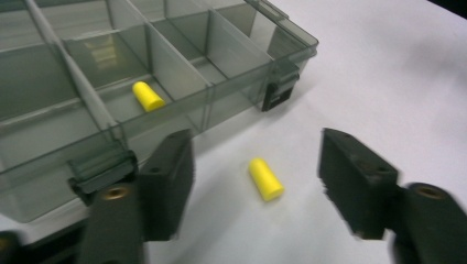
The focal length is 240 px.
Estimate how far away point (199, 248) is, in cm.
11.4
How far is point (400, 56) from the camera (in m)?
0.271
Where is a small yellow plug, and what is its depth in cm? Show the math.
Pixel: (265, 178)
Edges: (255, 158), (275, 199)
Size in pixels = sqrt((275 - 255)^2 + (199 - 158)^2) = 46 px
Real size ≈ 2.5 cm
Distance = focal length * real size / size in pixels = 240 * 2.5 / 46 = 13.0 cm
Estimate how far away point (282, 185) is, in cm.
14.3
